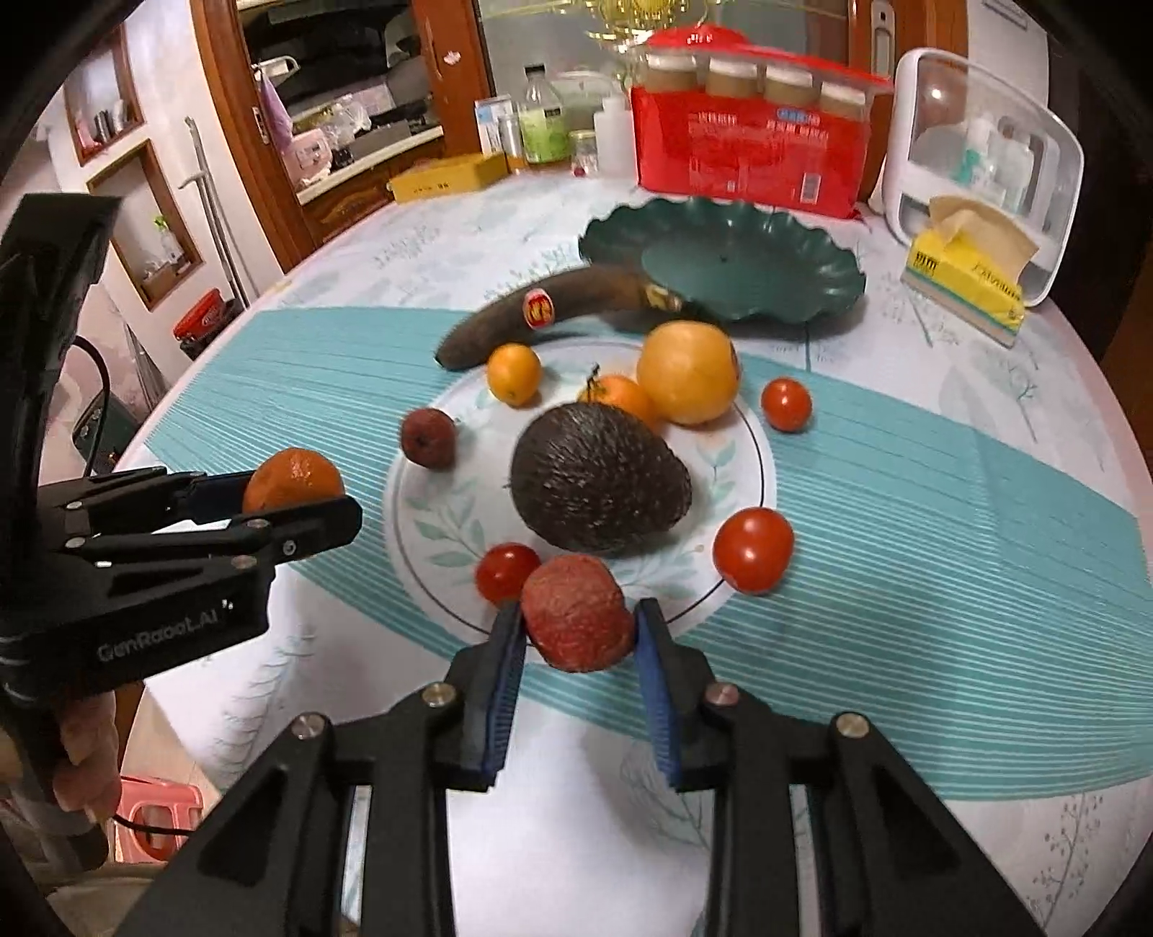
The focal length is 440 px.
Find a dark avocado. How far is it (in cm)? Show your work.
Location: (594, 483)
Edge pixels: (533, 421), (648, 535)
Size in pixels = sqrt((648 - 533)**2 + (535 - 421)**2) = 162 px
Real size ~ 6.2 cm
Depth = focal length * real size / size in pixels = 440 * 6.2 / 162 = 16.8 cm
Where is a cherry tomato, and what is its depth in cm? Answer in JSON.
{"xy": [754, 541], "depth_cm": 15.8}
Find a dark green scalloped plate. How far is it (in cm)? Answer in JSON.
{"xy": [734, 258], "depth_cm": 32.3}
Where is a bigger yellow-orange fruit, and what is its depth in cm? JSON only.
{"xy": [686, 369], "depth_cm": 19.6}
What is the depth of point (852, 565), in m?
0.172
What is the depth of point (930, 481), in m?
0.190
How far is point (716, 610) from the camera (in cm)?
17.1
